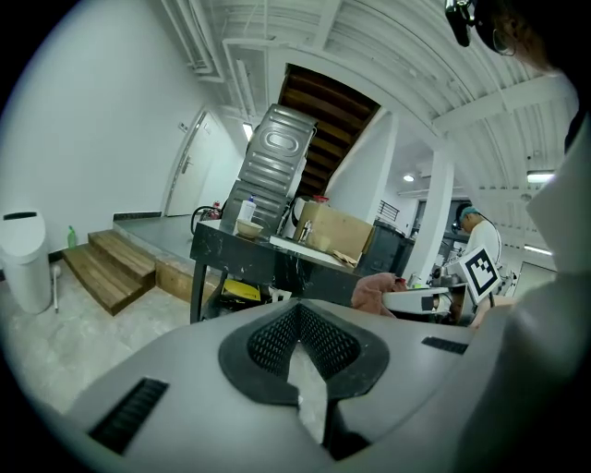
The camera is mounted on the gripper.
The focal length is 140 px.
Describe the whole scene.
A gripper with black, perforated fingers points into a white-walled room where a dark table holds a bowl, a bottle and a cardboard-coloured box. Behind the table are a large grey ribbed metal object and a wooden staircase, with a white toilet and small wooden steps to the left. On the right, a person in a white top and a cap stands near a white device, and part of another person is at the edge of the view.
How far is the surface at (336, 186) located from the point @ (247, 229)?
7.9 ft
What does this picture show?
A fisheye view from a gripper shows a white-walled indoor space with a cluttered dark table, a wooden staircase and people off to the right.
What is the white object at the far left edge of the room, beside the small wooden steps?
It is a white toilet.
